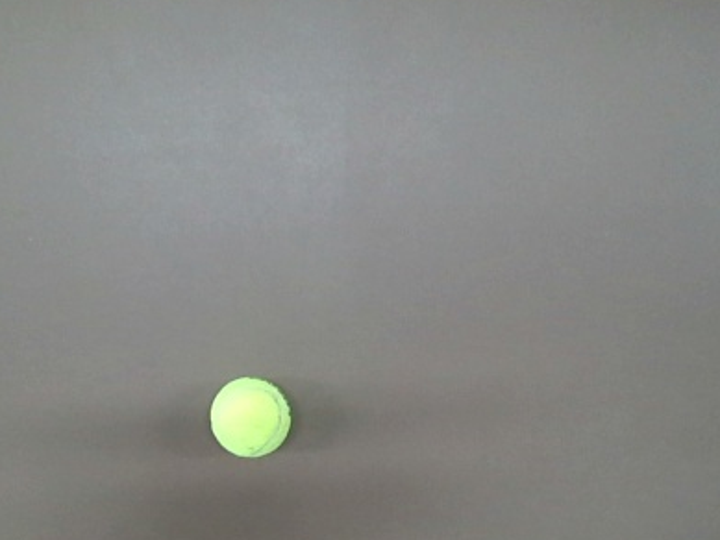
The depth of the spot at pixel (x=252, y=363) is 61.3 centimetres.
From where the picture was taken, the spot at pixel (x=102, y=230) is about 59.5 centimetres away.
The camera is separated from the spot at pixel (x=645, y=60) by 64.4 centimetres.
From where the picture was taken, the spot at pixel (x=552, y=219) is about 63.9 centimetres away.
Seen from the camera, the spot at pixel (x=411, y=502) lies at a depth of 63.2 centimetres.
The spot at pixel (x=165, y=415) lies at roughly 60.5 centimetres from the camera.
Measured from the camera, the spot at pixel (x=356, y=300) is 62.2 centimetres away.
